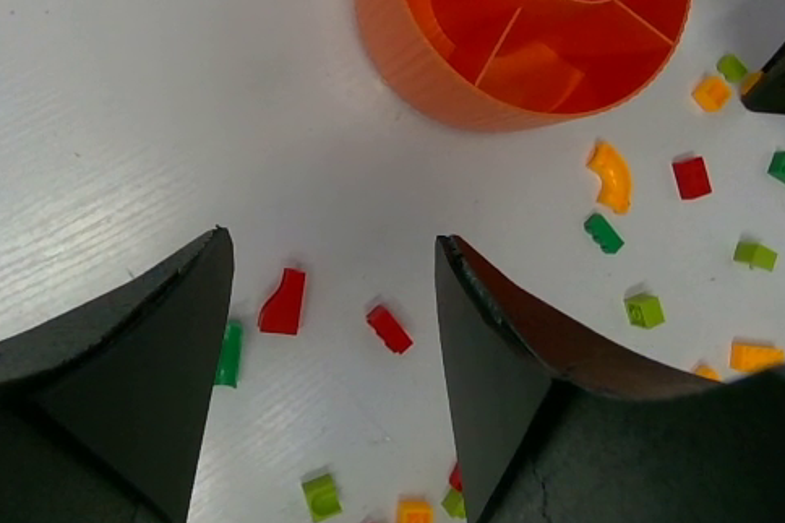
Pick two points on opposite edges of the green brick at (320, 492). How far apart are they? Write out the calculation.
Real span ~ 2.0 cm
Edge pixels: (315, 477), (329, 517)
Span in pixels = sqrt((329 - 315)**2 + (517 - 477)**2) = 42 px
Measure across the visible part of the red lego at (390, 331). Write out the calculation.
Real span ~ 2.6 cm
Edge pixels: (373, 309), (404, 349)
Span in pixels = sqrt((404 - 373)**2 + (349 - 309)**2) = 51 px
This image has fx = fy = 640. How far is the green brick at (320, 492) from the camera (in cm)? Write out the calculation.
Distance from the camera = focal length * real span / span in pixels = 640 * 2.0 / 42 = 30.5 cm
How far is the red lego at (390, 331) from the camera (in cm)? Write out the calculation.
Distance from the camera = focal length * real span / span in pixels = 640 * 2.6 / 51 = 32.6 cm
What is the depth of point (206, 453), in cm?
31.9
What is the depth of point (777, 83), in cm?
36.7
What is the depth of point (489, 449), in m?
0.091
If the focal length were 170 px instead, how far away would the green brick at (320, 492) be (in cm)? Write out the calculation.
Distance from the camera = focal length * real span / span in pixels = 170 * 2.0 / 42 = 8.1 cm
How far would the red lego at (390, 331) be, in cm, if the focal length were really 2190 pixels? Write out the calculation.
Distance from the camera = focal length * real span / span in pixels = 2190 * 2.6 / 51 = 111.6 cm
